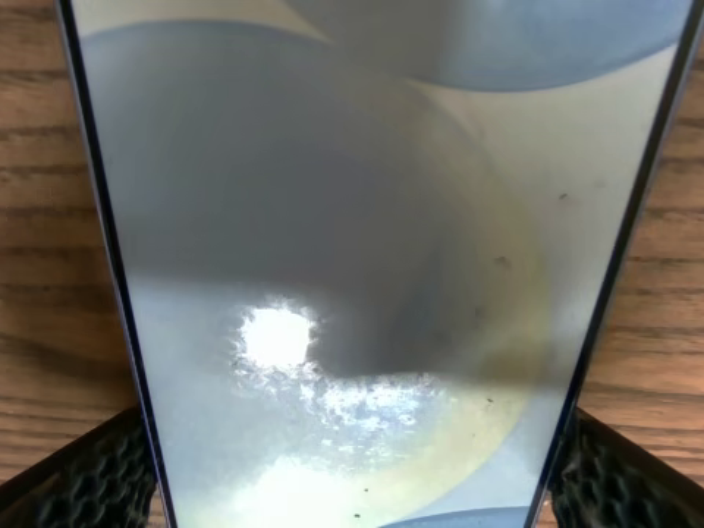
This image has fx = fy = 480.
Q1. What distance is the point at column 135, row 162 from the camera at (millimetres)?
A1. The depth is 66 mm.

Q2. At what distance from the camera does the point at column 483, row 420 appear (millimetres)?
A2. Depth: 87 mm.

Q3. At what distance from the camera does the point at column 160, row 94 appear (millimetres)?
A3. Looks like 63 mm.

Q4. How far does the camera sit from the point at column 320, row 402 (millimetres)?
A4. The camera is 84 mm from the point at column 320, row 402.

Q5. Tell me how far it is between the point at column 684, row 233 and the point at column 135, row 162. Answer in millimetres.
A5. ~86 mm

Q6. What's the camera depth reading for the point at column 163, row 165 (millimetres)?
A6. Looks like 66 mm.

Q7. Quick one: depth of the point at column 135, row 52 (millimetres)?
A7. The point at column 135, row 52 sits about 60 mm away.

